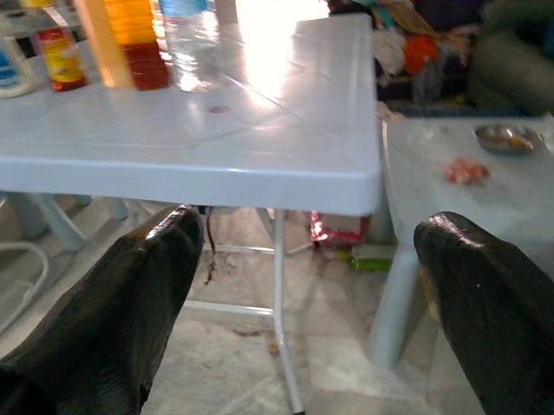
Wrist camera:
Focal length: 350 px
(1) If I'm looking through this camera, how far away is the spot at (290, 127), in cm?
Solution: ~33.9 centimeters
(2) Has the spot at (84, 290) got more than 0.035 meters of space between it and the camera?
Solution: Yes
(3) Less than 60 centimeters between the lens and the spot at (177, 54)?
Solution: Yes
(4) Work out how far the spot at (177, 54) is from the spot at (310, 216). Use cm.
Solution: ~90.8 centimeters
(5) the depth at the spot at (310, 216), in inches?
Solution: ~50.5 inches
